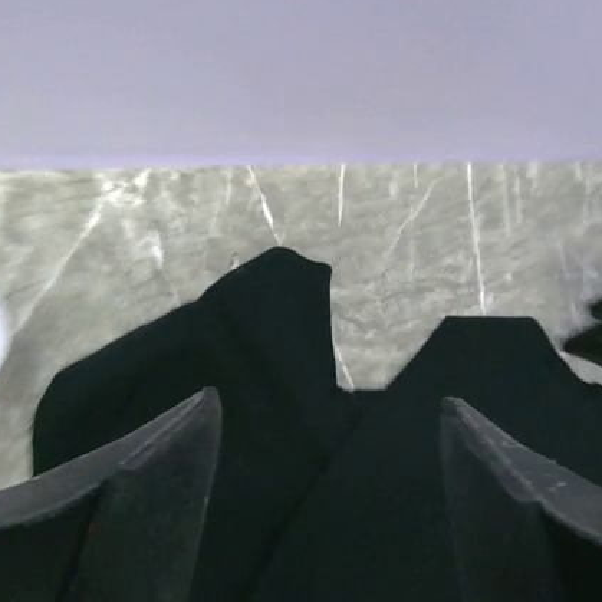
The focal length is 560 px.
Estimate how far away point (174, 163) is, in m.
0.464
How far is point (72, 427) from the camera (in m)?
0.372
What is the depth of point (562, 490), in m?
0.086
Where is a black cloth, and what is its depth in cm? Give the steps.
Location: (326, 520)
Endpoints: (255, 259), (456, 586)
Apparent size = √((456 - 255)² + (586 - 259)²) = 384 px
True size ≈ 30.8 cm
Depth = focal length · true size / apparent size = 560 · 30.8 / 384 = 44.9 cm
